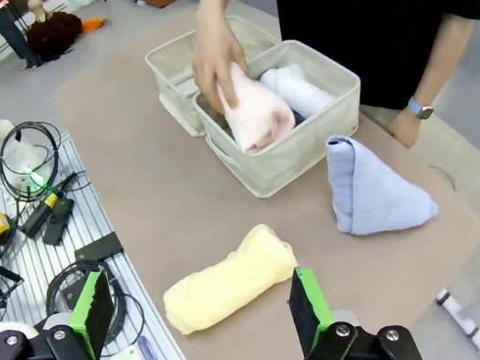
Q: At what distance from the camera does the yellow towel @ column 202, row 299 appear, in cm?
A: about 50 centimeters
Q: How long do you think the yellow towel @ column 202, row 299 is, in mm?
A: about 228 millimeters
